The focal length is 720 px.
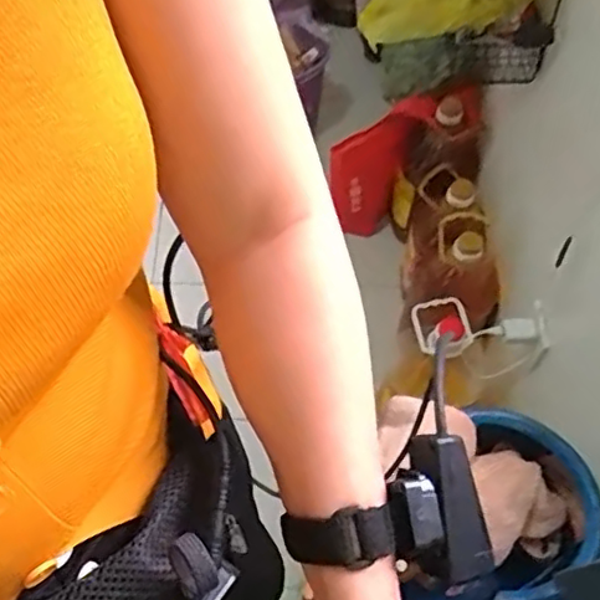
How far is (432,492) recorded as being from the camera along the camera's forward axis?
0.333m

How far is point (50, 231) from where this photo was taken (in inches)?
8.33

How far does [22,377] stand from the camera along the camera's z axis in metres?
0.227

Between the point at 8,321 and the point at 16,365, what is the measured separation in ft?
0.061

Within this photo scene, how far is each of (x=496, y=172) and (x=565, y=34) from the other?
0.881 feet

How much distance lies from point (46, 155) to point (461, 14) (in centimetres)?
96.9

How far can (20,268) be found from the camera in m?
0.207

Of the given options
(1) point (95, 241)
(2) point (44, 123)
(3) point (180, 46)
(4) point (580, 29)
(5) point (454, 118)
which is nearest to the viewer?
(2) point (44, 123)

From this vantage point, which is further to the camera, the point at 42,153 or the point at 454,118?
the point at 454,118

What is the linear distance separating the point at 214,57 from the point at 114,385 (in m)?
0.150

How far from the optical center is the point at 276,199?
31.0 centimetres

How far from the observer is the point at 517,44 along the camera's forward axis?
114.7 centimetres

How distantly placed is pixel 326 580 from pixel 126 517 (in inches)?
4.14

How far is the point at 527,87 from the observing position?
1.193 m

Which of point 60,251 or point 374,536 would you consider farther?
point 374,536

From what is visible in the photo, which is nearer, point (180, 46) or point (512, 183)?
point (180, 46)

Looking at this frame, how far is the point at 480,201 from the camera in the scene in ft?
4.419

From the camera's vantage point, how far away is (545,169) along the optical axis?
1089 millimetres

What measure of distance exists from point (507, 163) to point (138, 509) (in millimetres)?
1031

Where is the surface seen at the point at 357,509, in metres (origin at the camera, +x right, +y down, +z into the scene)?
(0.026, 0.097, 0.325)

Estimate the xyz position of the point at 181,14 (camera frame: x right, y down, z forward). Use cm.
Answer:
(-4.0, -9.4, 24.7)

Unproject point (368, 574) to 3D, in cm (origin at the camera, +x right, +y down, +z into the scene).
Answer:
(3.1, 12.4, 31.8)

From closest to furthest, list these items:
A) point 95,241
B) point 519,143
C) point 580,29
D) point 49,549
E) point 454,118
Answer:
point 95,241 → point 49,549 → point 580,29 → point 519,143 → point 454,118
